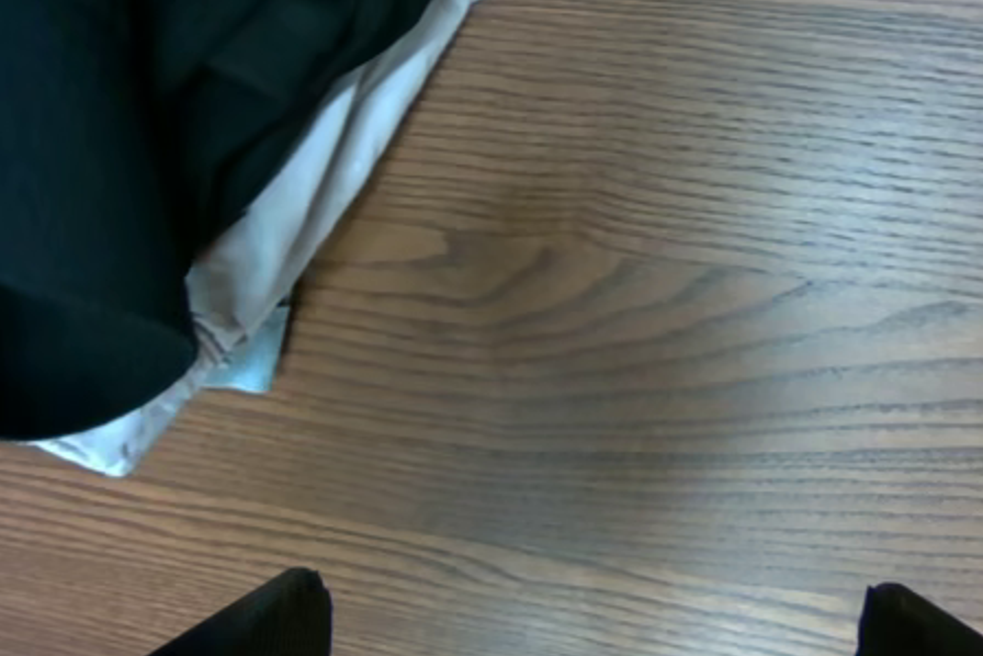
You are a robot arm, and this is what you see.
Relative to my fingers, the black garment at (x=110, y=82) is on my left.
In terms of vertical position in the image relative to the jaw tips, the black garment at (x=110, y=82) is further up.
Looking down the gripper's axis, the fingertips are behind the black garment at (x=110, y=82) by 81 mm.
